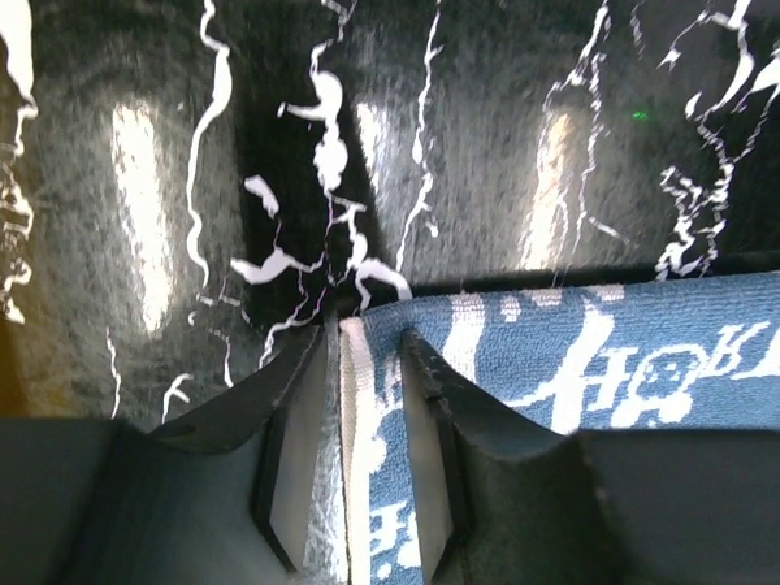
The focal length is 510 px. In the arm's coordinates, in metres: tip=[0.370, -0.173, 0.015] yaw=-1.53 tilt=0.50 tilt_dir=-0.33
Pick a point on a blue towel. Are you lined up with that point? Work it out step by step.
Blue towel: pixel (672, 354)
Where the gripper would land: (360, 343)
Offset right in the image ≈ 0.102 m
Offset up in the image ≈ -0.010 m
Image right, in the arm's axes = (cos(yaw), sin(yaw)) = (cos(-1.53), sin(-1.53)) = (0.041, -0.999)
Image up, in the arm's axes = (-sin(yaw), cos(yaw)) = (0.999, 0.041)
Move = offset right · image right + offset up · image up = 0.102 · (0.041, -0.999) + (-0.010) · (0.999, 0.041) = (-0.006, -0.102) m
New position = tip + move = (0.370, -0.173) + (-0.006, -0.102) = (0.364, -0.275) m
Length of the move = √((-0.006)² + (-0.102)²) = 0.102 m
Lined up (within 0.02 m)? 0.102 ≥ 0.02, so no
